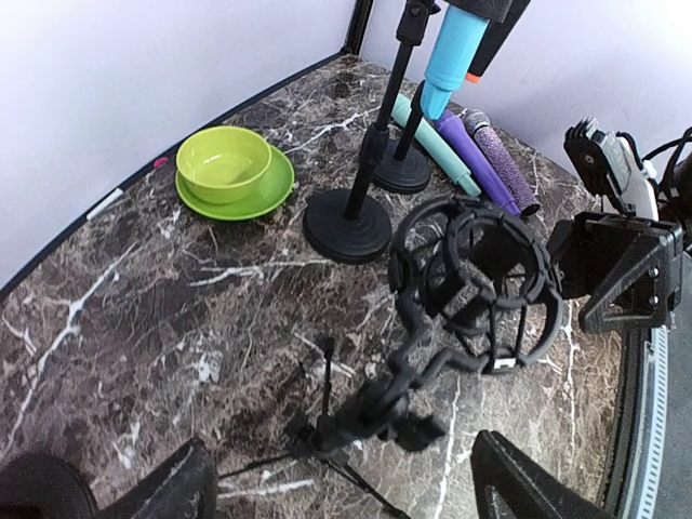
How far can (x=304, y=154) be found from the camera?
520mm

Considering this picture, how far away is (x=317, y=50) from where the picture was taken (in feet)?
2.321

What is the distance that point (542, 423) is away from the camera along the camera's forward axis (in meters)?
0.350

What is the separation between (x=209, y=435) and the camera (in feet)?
0.950

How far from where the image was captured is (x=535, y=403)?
1.189ft

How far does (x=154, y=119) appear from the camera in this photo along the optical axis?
44.1cm

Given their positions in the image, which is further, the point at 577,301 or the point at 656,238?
the point at 577,301

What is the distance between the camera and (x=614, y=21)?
0.469 metres

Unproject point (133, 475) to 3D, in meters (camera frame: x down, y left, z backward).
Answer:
(0.186, 0.177, -0.252)

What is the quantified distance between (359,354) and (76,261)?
0.333 metres

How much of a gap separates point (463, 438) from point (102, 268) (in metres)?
0.423

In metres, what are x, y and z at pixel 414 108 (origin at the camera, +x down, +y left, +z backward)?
(-0.197, -0.100, -0.448)

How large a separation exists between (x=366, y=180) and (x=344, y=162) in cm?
15.6

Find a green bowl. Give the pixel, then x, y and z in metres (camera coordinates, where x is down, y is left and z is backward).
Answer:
[224, 162], at (-0.126, 0.145, -0.452)

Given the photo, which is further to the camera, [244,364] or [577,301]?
[577,301]

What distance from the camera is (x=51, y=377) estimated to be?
277 mm

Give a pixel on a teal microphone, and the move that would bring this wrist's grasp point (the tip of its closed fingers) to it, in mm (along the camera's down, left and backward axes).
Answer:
[433, 141], offset (-244, -149, -463)

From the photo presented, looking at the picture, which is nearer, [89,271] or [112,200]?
[89,271]

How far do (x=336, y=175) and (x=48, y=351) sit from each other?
0.420 metres
